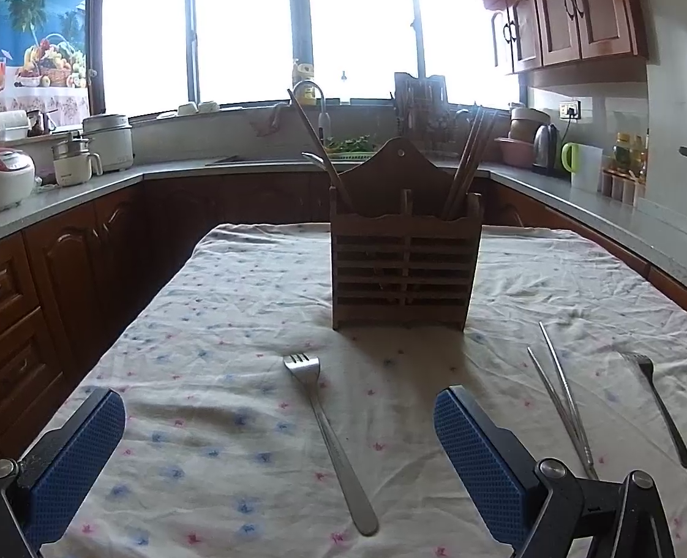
Given the steel fork at (x=333, y=441) and the slatted wooden utensil holder at (x=403, y=272), return the one farther from the camera.
Answer:
The slatted wooden utensil holder is deeper.
In this photo, does the long-handled utensil at (x=322, y=153) lie less than 47 centimetres from the point the shot was taken from? Reply YES or NO.
Answer:
YES
Which of these is closer to the viewer: the surface at (x=474, y=453) or the wrinkled floral tablecloth at (x=203, y=492)?
Answer:
The surface at (x=474, y=453) is nearer.
